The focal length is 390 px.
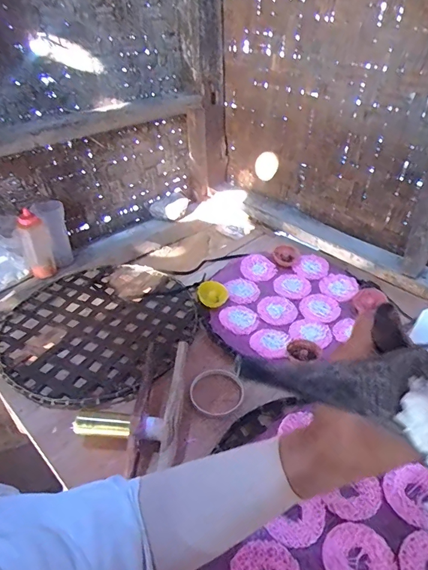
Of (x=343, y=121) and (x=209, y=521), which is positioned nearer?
(x=209, y=521)

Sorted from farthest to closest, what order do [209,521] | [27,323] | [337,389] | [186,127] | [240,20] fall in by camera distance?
1. [186,127]
2. [240,20]
3. [27,323]
4. [209,521]
5. [337,389]

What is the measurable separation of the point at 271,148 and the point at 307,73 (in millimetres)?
224

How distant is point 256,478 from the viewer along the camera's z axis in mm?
308

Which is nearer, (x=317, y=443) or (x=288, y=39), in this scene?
(x=317, y=443)

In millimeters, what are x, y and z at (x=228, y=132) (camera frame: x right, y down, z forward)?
(48, -497, 1282)

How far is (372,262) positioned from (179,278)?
51.0 centimetres

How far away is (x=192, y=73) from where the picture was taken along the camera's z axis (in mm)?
1185

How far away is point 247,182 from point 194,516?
115.1 centimetres

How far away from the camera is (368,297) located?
804 millimetres

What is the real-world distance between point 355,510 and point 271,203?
0.959m

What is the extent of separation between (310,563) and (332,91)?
1.023 meters

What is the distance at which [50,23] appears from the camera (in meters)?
0.974

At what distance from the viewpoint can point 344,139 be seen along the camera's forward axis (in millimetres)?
1033

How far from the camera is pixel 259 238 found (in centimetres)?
106.7

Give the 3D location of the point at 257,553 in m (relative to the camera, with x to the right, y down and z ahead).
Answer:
(0.052, 0.321, 0.459)

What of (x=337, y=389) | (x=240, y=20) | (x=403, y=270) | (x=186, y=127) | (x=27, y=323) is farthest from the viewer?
(x=186, y=127)

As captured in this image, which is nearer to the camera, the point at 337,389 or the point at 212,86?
the point at 337,389

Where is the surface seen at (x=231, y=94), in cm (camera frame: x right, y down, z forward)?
(5.4, -58.3, 121.0)

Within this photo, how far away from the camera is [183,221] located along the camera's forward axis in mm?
1333

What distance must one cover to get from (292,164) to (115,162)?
1.738ft

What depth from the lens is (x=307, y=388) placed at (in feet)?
0.715

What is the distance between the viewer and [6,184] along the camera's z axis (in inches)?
39.49
